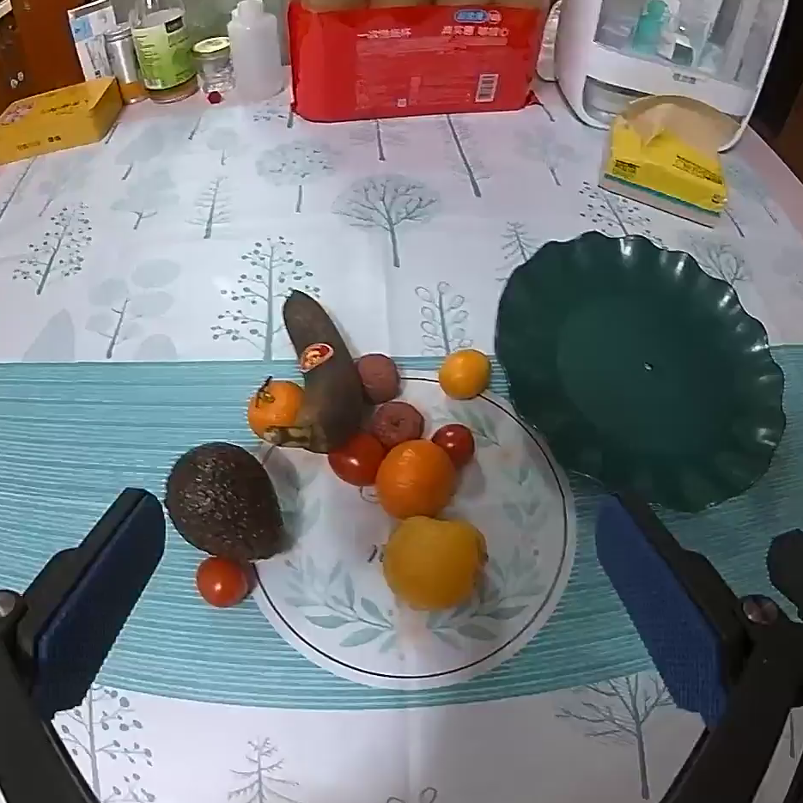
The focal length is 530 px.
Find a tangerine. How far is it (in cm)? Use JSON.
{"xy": [417, 476], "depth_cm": 27.6}
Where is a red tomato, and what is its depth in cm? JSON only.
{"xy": [360, 456], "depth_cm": 29.8}
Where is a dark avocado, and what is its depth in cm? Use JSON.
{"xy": [222, 499], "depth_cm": 25.2}
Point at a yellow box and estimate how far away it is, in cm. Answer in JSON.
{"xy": [78, 115], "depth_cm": 52.7}
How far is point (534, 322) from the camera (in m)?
0.371
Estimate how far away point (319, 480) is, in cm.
31.5
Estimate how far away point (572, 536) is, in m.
0.291
